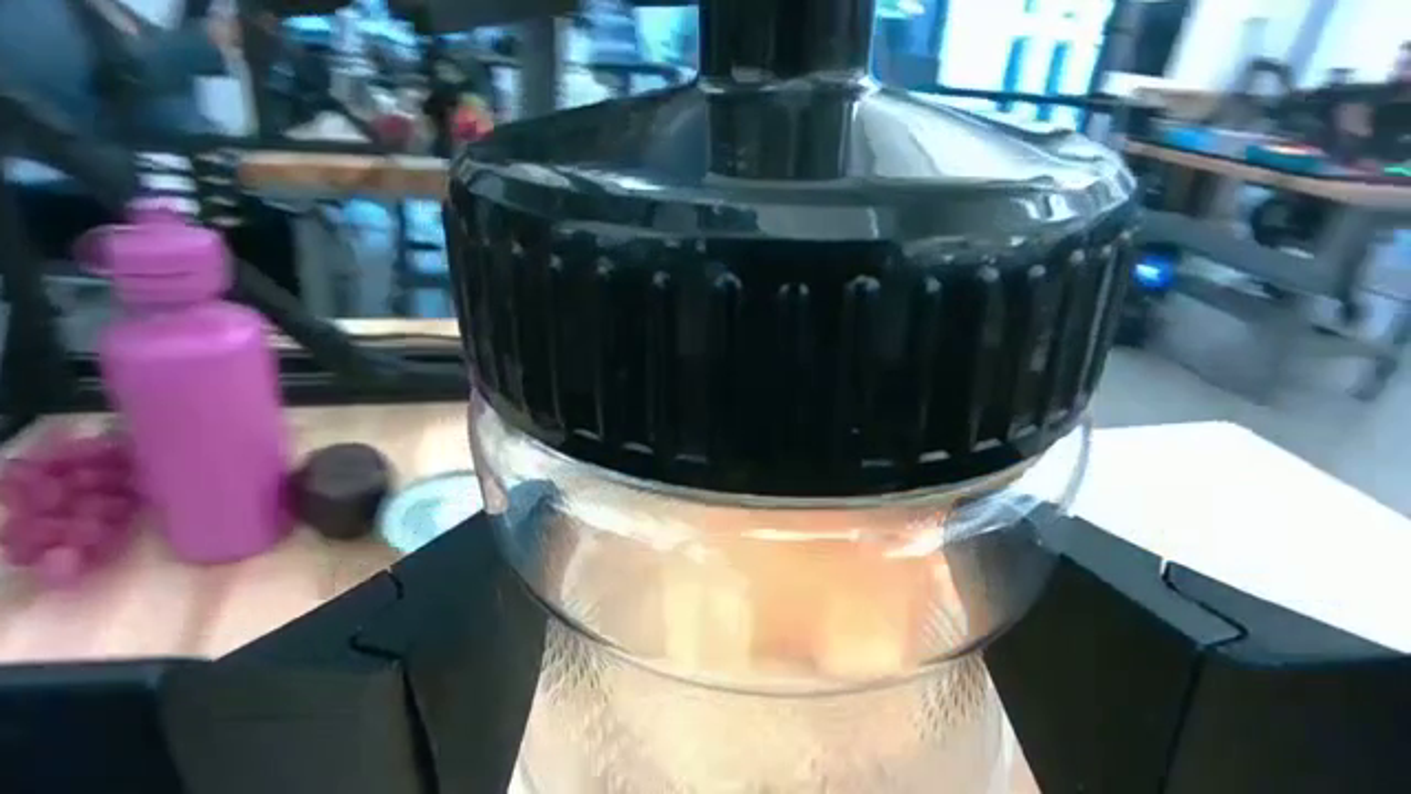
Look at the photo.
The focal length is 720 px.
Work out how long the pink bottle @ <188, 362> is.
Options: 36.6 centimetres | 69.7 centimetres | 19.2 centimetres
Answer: 19.2 centimetres
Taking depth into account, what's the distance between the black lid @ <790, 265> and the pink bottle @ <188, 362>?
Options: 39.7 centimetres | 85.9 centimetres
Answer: 39.7 centimetres
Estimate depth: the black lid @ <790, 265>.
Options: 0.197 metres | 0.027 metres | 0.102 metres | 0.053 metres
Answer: 0.053 metres
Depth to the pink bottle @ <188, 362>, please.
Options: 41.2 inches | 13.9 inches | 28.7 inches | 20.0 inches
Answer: 13.9 inches
